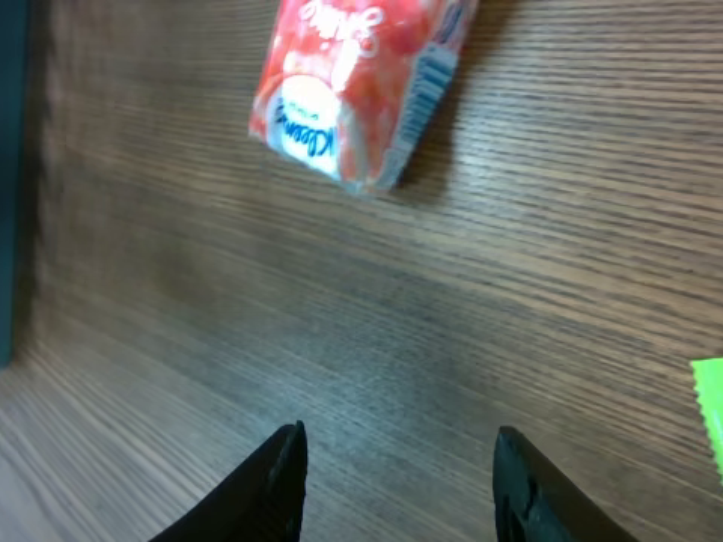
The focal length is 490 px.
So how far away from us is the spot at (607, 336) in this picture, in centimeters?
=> 12.7 centimeters or so.
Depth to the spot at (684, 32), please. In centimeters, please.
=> The depth is 11.3 centimeters.
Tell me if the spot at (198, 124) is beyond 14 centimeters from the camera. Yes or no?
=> yes
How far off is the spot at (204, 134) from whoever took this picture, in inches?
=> The depth is 8.6 inches.
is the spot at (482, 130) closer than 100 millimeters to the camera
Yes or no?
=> no
